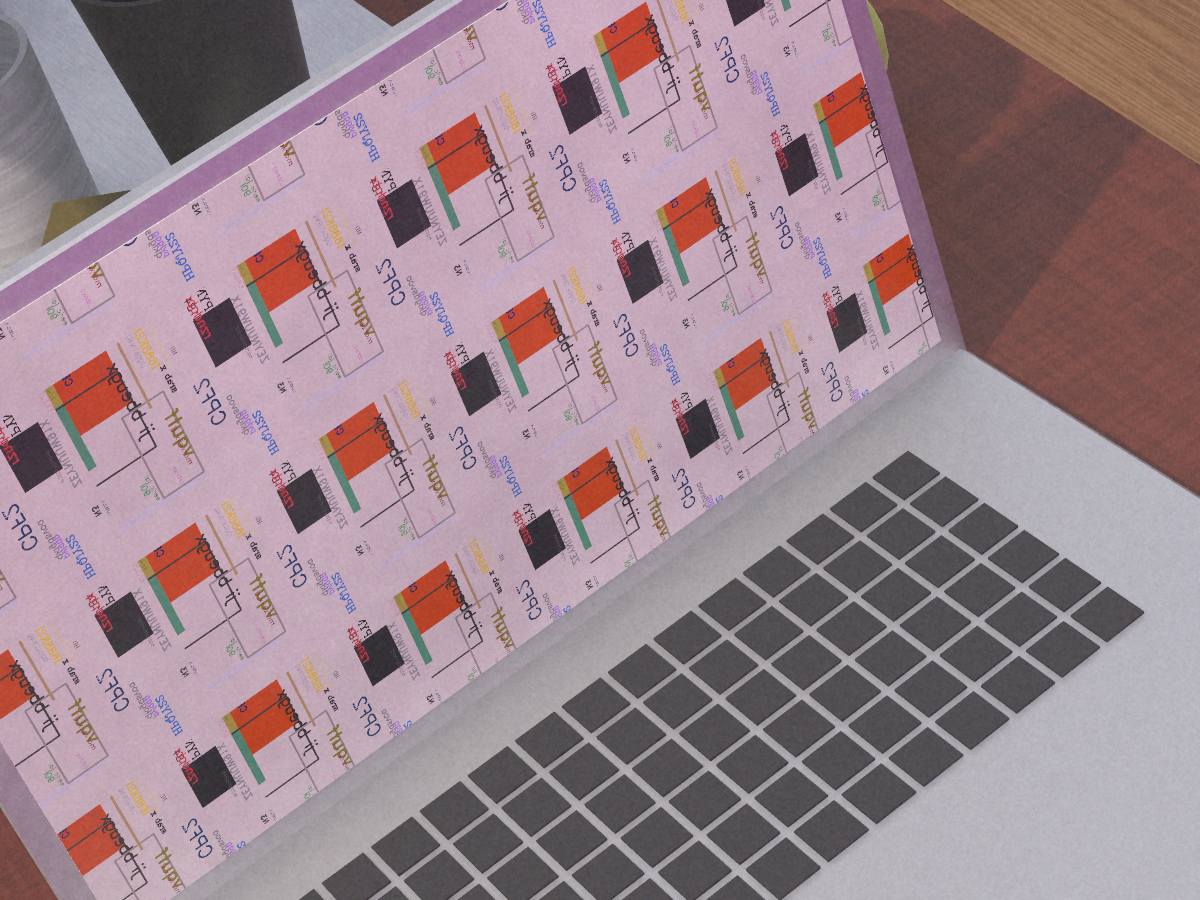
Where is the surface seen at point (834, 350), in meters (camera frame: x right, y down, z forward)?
(0.079, -0.033, 0.939)

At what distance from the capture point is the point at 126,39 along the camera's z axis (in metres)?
1.074

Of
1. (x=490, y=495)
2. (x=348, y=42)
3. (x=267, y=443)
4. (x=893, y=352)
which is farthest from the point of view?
(x=348, y=42)

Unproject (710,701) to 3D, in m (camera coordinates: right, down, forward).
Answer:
(0.035, 0.079, 0.883)

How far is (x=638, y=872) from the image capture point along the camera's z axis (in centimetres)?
84.0

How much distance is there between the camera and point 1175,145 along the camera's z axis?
205.2cm

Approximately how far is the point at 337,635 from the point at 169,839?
3.17 inches

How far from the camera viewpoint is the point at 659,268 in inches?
34.76

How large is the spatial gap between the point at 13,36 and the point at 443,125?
37.1 centimetres

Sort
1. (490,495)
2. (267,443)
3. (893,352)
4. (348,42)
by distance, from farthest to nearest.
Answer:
1. (348,42)
2. (893,352)
3. (490,495)
4. (267,443)

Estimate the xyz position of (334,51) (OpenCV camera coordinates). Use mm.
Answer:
(-115, -172, 1210)

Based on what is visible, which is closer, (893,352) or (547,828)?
(547,828)

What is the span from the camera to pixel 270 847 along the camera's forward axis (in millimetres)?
882

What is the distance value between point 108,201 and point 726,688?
371 millimetres

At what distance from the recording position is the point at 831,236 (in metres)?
0.919

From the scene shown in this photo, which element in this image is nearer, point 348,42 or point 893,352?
point 893,352

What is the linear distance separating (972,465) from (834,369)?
5.6 cm

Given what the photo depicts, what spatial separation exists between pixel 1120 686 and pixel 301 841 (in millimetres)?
259

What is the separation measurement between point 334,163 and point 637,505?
17.5 centimetres

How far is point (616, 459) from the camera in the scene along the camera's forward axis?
90.2cm

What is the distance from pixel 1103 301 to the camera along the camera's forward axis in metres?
0.990

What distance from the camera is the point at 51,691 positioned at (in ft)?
2.668
